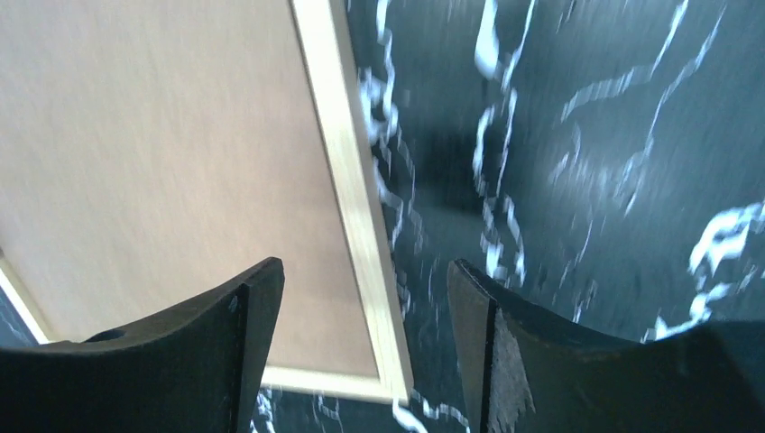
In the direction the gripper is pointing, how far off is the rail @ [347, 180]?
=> around 53 mm
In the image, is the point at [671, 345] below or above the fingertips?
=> below
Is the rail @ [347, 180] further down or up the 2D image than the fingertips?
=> up
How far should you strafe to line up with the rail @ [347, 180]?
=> left 8 mm
